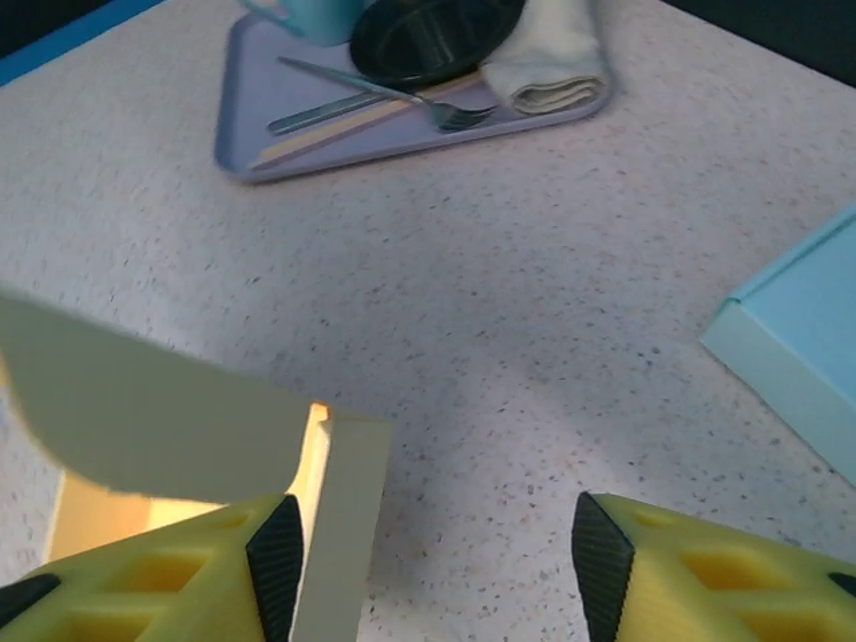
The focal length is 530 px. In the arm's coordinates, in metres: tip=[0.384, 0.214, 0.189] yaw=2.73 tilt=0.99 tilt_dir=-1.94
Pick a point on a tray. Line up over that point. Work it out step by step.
Tray: at (253, 154)
Going straight down, the gripper lands at: (466, 590)
Error right in the image ≈ -0.153 m
Error up in the image ≈ 0.308 m
Image right, in the arm's axes = (cos(yaw), sin(yaw)) = (cos(2.73), sin(2.73)) = (-0.916, 0.400)
Image up, in the arm's axes = (-sin(yaw), cos(yaw)) = (-0.400, -0.916)
Move = error right · image right + error up · image up = -0.153 · (-0.916, 0.400) + 0.308 · (-0.400, -0.916) = (0.017, -0.343) m
Goal = tip + move = (0.384, 0.214) + (0.017, -0.343) = (0.401, -0.129) m
Length of the move = √(0.017² + (-0.343)²) = 0.343 m
Lined up before moving (within 0.02 m)? 0.343 ≥ 0.02, so no
